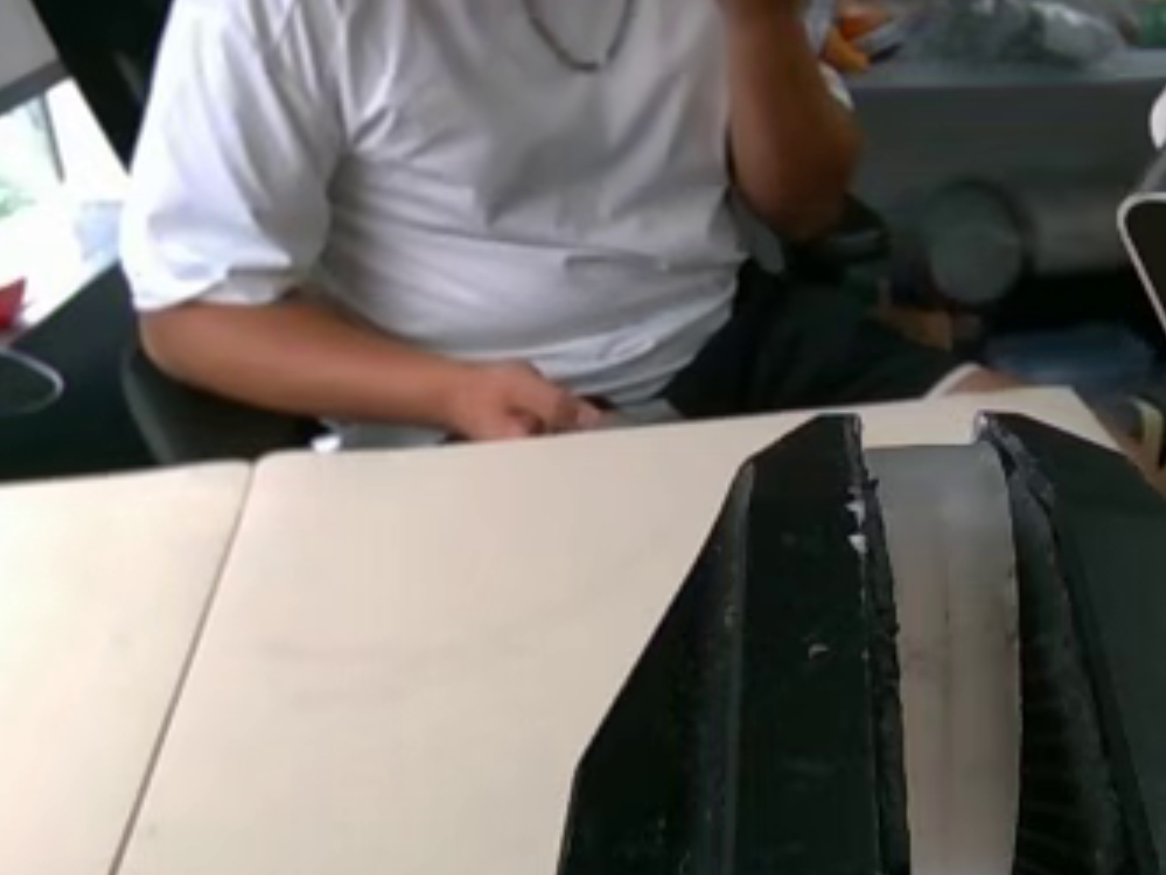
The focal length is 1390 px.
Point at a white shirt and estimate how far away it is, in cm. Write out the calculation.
Position in the image: (484, 110)
Edges: (170, 28), (727, 137)
Size in pixels = sqrt((727 - 170)**2 + (137 - 28)**2) = 568 px
True size ~ 39.5 cm
Depth = focal length * true size / size in pixels = 1390 * 39.5 / 568 = 96.7 cm
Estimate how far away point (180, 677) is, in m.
0.484
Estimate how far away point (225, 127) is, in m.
0.864
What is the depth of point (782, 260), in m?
1.185
